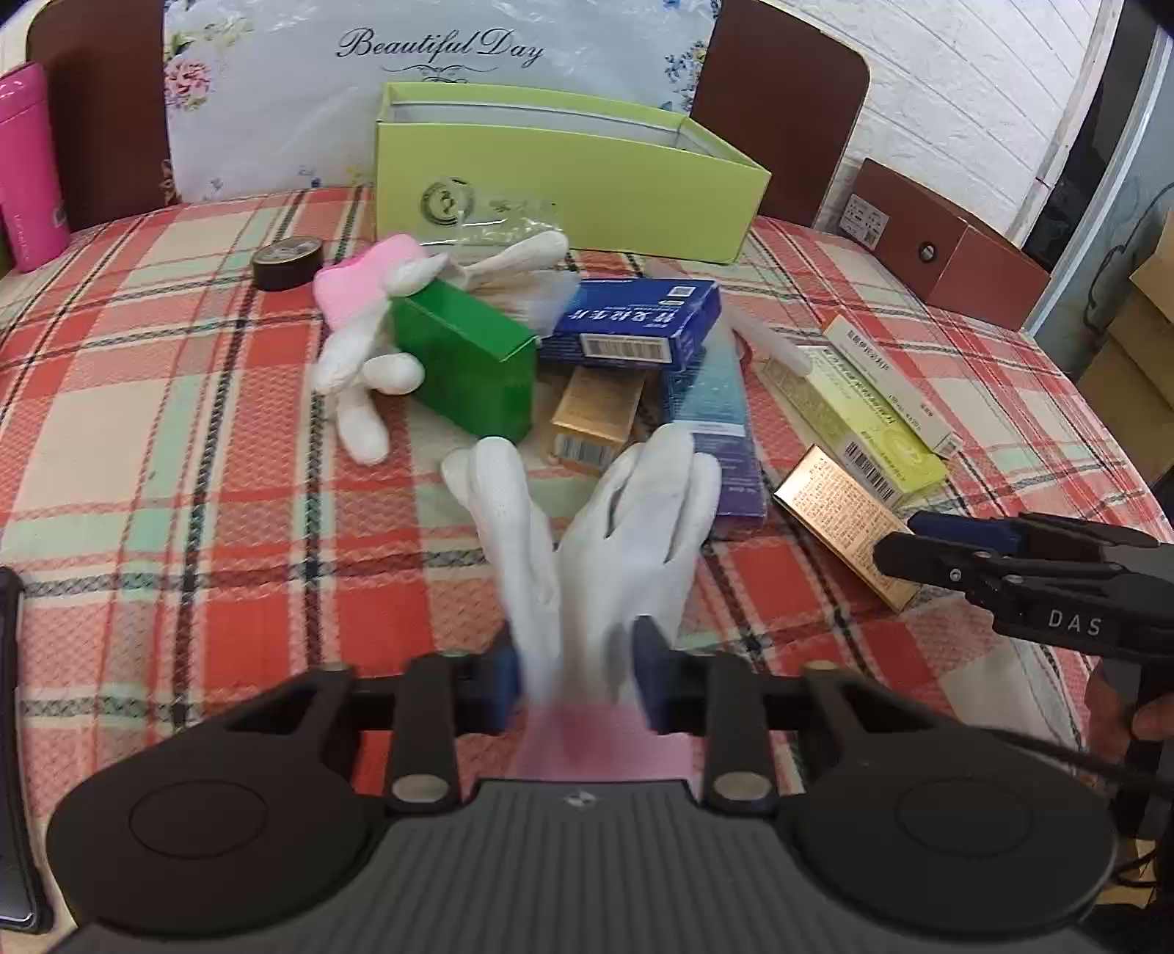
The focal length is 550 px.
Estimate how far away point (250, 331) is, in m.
0.247
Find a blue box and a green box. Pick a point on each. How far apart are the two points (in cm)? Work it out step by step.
Blue box: pixel (617, 323), depth ≈ 22.6 cm
Green box: pixel (642, 180), depth ≈ 32.6 cm
Difference across the image ≈ 14.3 cm
Depth difference = 32.6 − 22.6 = 10.0 cm
Total distance = √(difference across the image² + depth difference²) = √(14.3² + 10.0²) = 17.4 cm
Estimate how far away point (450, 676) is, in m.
0.091
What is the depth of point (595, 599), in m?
0.161
